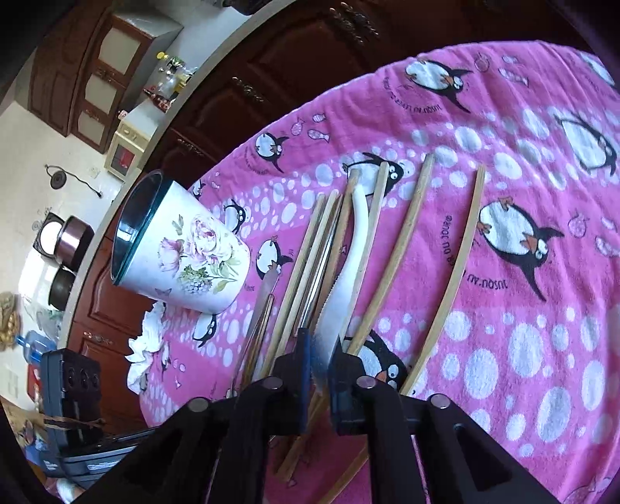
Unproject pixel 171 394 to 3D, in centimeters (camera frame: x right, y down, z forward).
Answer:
(-17.5, 14.8, 23.4)

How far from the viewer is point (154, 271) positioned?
16.5cm

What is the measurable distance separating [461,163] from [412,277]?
0.292 ft

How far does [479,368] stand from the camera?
0.082m

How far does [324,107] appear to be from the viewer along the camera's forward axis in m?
0.188

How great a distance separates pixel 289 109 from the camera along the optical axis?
693mm

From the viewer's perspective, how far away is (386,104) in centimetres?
15.3

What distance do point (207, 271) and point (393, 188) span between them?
169 mm

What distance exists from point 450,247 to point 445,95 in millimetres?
123

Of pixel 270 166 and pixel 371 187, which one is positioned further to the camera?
pixel 270 166

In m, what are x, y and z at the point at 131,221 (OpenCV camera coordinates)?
(-0.213, -0.063, 0.217)

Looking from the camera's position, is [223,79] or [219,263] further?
[223,79]

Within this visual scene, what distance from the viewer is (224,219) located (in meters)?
0.312

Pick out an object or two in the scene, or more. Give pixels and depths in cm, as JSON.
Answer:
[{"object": "white crumpled cloth", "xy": [145, 341], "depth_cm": 28.8}, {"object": "white paddle", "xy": [351, 268], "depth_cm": 13.9}, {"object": "cup", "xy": [182, 252], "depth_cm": 17.7}, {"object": "chopsticks", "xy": [395, 248], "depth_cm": 13.4}]

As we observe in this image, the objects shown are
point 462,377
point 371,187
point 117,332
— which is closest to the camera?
point 462,377

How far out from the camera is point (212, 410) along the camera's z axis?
0.065 m

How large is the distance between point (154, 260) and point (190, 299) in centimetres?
5.7

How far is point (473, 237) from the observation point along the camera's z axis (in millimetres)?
108
